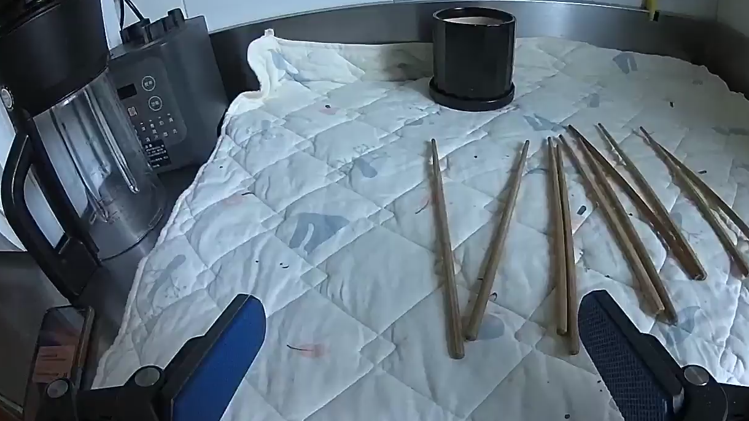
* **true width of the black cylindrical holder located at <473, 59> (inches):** 4.0
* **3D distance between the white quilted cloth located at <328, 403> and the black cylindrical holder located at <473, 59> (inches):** 15.1
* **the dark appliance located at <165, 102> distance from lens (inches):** 13.6
